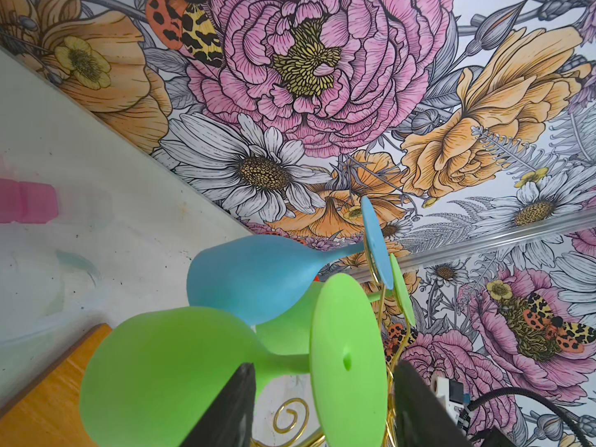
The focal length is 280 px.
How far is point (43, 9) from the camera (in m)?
0.308
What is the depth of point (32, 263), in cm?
29.0
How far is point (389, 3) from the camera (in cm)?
34.0
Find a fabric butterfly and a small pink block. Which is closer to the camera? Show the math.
Fabric butterfly: pixel (571, 335), depth ≈ 72.6 cm
Small pink block: pixel (37, 194), depth ≈ 29.2 cm
Comparison: 29.2 < 72.6
Closer to the camera: small pink block
